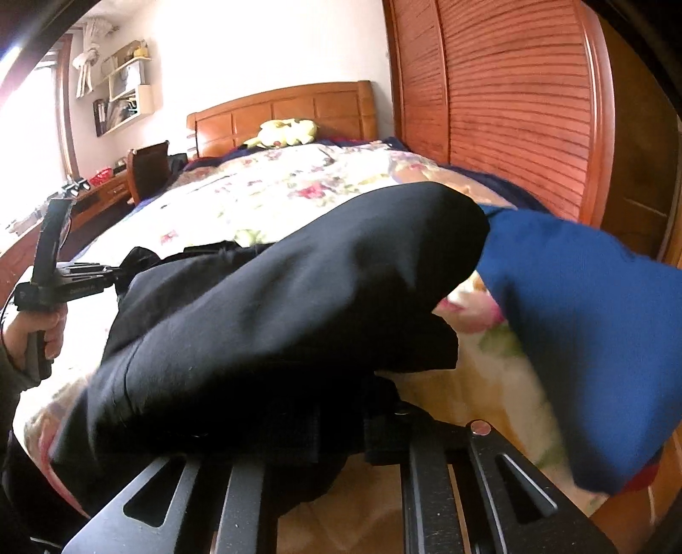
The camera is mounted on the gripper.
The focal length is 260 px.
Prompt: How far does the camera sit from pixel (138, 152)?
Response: 1015 mm.

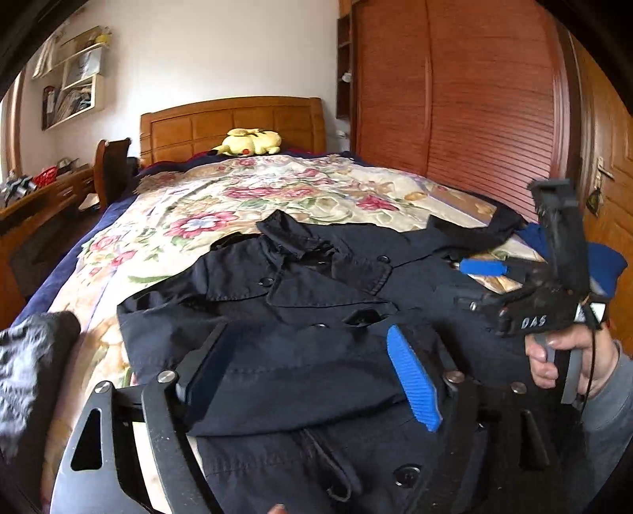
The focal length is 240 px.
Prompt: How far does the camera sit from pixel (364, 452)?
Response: 146 mm.

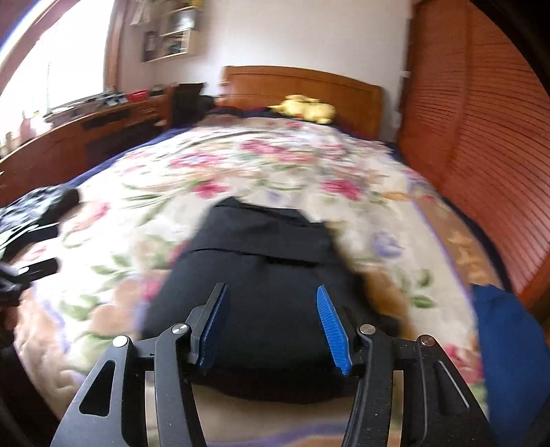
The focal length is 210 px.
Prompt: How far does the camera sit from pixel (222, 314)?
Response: 94 mm.

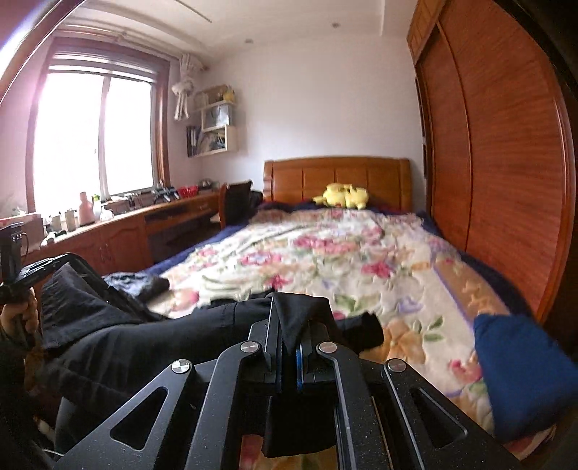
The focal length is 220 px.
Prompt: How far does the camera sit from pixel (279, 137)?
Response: 2053 mm.

